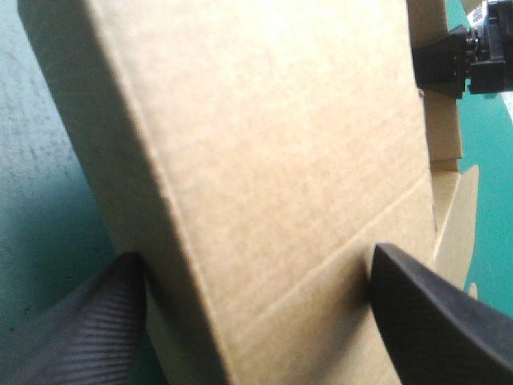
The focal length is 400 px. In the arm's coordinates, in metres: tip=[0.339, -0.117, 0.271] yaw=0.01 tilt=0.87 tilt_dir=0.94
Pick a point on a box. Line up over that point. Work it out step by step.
Box: pixel (248, 134)
Spot straight below the gripper: (258, 276)
Offset right in the picture ≈ -0.022 m
Offset up in the picture ≈ 0.031 m
Picture right, in the arm's axes = (cos(yaw), sin(yaw)) = (cos(0.01), sin(0.01)) = (1.000, 0.010)
Picture up, in the arm's axes = (-sin(yaw), cos(yaw)) = (-0.010, 1.000)
Move = offset right × picture right + offset up × picture up = -0.022 × (1.000, 0.010) + 0.031 × (-0.010, 1.000) = (-0.022, 0.031) m
New position = tip + move = (0.339, -0.117) + (-0.022, 0.031) = (0.317, -0.086) m
Distance to move = √((-0.022)² + 0.031²) = 0.038 m
Lined up before moving (within 0.02 m)? 0.038 ≥ 0.02, so no
